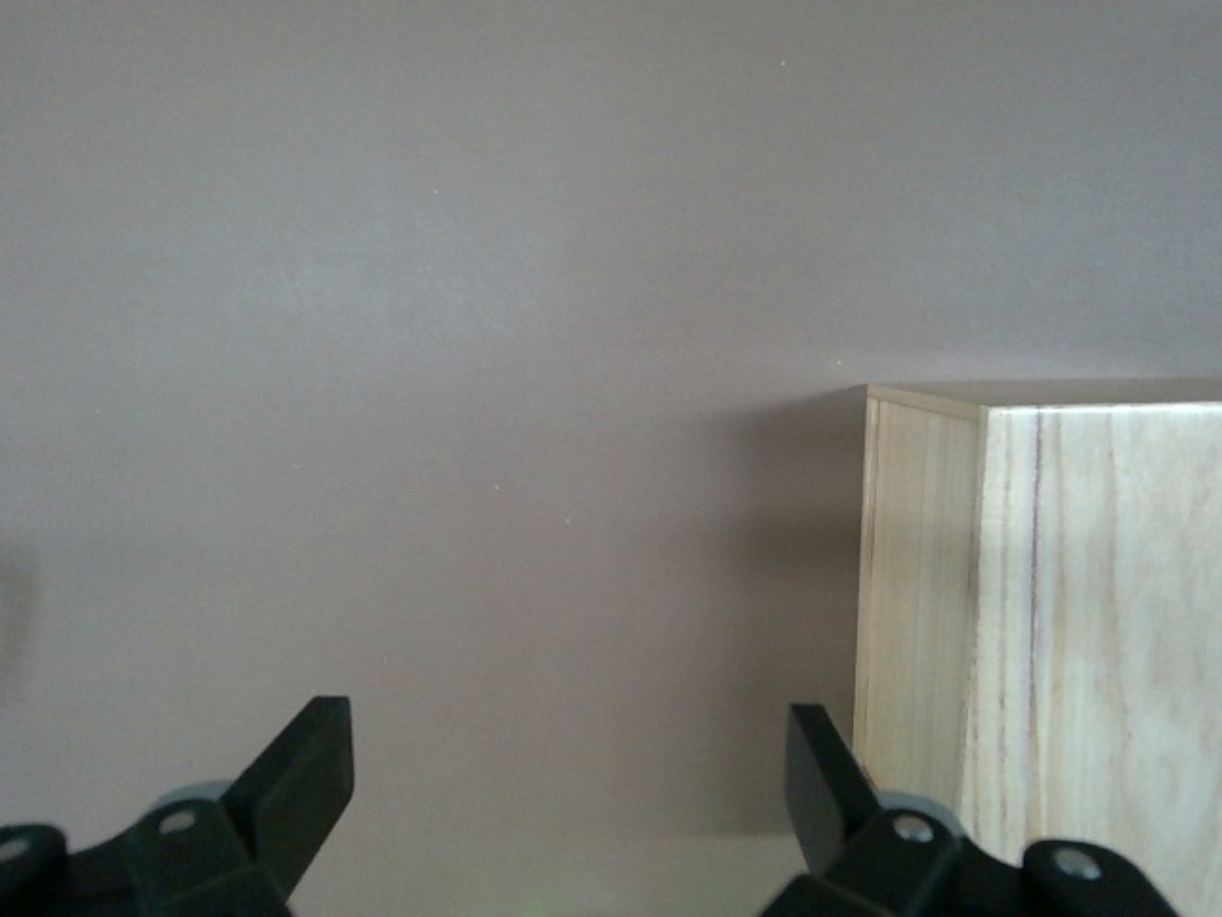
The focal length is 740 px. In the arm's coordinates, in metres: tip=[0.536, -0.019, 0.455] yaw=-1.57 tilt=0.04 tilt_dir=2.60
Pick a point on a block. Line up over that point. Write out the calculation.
Block: at (1041, 621)
Going straight down, the gripper lands at: (617, 472)
Gap right in the picture ≈ 0.246 m
Gap up in the picture ≈ -0.062 m
Picture right, in the arm's axes = (cos(yaw), sin(yaw)) = (cos(-1.57), sin(-1.57)) = (0.001, -1.000)
Picture up, in the arm's axes = (-sin(yaw), cos(yaw)) = (1.000, 0.001)
Move = gap right × picture right + gap up × picture up = 0.246 × (0.001, -1.000) + (-0.062) × (1.000, 0.001) = (-0.062, -0.246) m
New position = tip + move = (0.536, -0.019) + (-0.062, -0.246) = (0.474, -0.265) m
Length of the move = √((-0.062)² + (-0.246)²) = 0.254 m
Lined up to begin with (within 0.02 m)? 0.254 ≥ 0.02, so no
